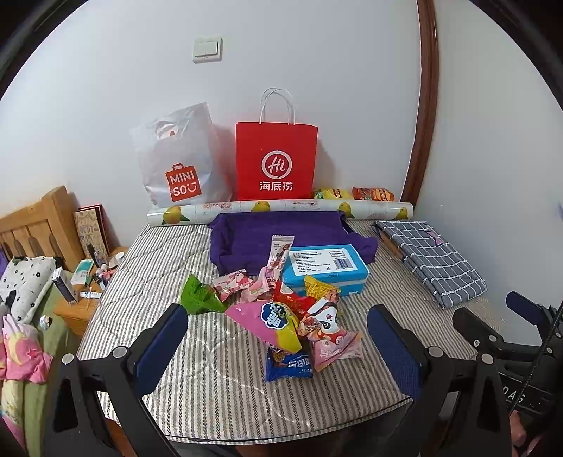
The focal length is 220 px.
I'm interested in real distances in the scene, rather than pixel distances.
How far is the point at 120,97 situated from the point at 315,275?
787 millimetres

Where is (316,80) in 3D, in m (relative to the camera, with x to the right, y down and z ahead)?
(0.121, -0.513, 0.525)

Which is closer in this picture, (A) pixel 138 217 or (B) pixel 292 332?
(B) pixel 292 332

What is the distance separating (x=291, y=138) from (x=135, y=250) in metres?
0.50

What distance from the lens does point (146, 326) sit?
28.7cm

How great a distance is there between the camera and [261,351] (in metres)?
0.28

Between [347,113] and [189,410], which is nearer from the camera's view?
[189,410]

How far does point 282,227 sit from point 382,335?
0.50m

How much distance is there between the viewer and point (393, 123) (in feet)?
2.06

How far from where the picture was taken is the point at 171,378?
0.23 m

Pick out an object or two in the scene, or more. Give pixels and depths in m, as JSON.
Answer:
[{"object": "striped tabletop", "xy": [218, 397], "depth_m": 0.214}]

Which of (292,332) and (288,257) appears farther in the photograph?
(288,257)

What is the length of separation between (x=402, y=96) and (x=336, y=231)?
1.968 feet

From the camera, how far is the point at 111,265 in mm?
637

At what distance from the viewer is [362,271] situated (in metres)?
0.35

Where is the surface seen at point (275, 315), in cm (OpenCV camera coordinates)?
(-0.2, 8.8, 25.6)

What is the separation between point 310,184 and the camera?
622 millimetres

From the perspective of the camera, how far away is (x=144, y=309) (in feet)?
1.04
